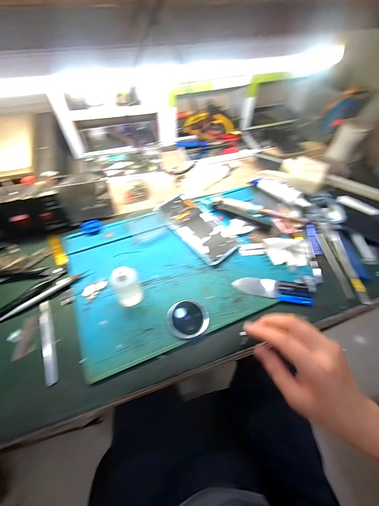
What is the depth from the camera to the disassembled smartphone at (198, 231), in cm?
42.1
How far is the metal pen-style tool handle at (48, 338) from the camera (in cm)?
31.3
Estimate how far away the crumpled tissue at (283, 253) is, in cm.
39.6
